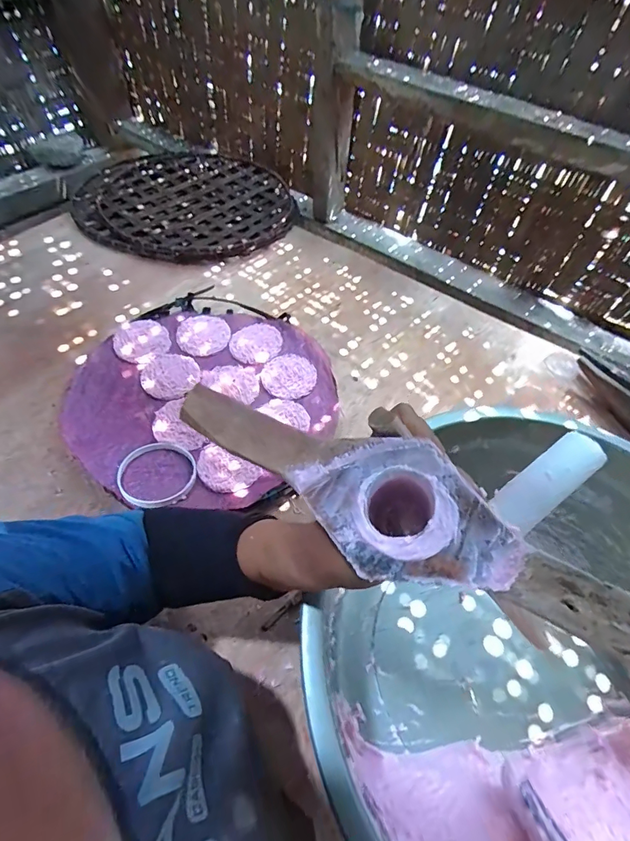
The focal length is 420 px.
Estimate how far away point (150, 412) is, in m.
0.585
